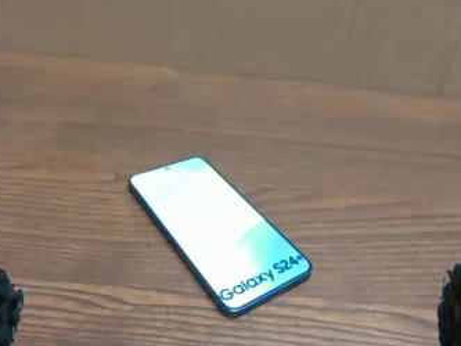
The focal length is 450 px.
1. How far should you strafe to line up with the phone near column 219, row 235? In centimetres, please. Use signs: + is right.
-1.2
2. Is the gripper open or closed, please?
Open
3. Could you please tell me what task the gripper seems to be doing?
Approaching an object to pick up
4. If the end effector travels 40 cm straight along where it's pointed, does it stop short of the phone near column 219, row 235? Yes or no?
No
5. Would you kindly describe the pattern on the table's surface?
Brown wood grain
